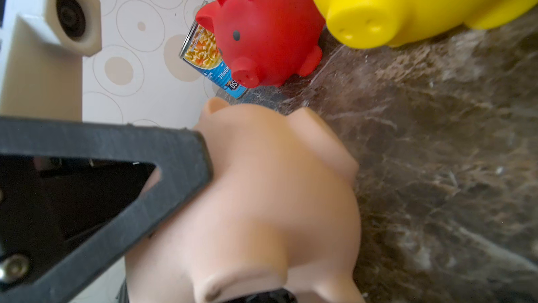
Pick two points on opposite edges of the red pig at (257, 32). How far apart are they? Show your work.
Actual size ≈ 10.1 cm
Endpoints: (212, 32), (321, 32)
Size in the image = 321 - 212 = 109 px
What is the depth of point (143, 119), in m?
0.55
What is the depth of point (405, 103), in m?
0.13
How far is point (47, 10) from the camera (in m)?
0.10
